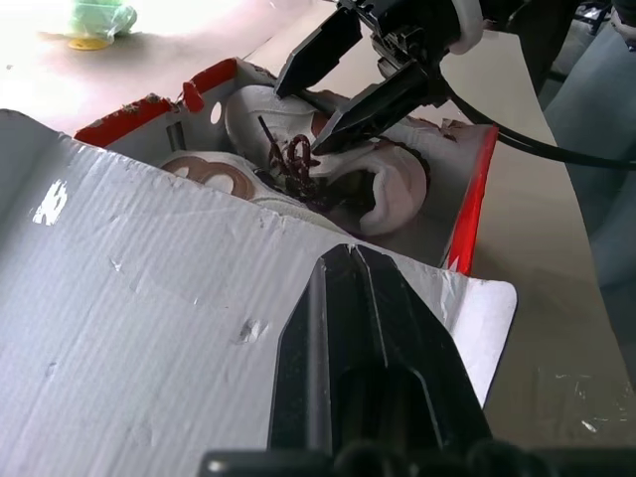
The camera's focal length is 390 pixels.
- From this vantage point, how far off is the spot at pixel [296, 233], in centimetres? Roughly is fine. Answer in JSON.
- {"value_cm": 13}
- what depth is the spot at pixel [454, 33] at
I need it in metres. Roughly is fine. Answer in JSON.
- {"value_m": 0.20}
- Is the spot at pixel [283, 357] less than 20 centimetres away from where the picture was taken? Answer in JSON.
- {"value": true}
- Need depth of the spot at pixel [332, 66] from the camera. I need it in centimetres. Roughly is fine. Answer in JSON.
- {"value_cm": 25}
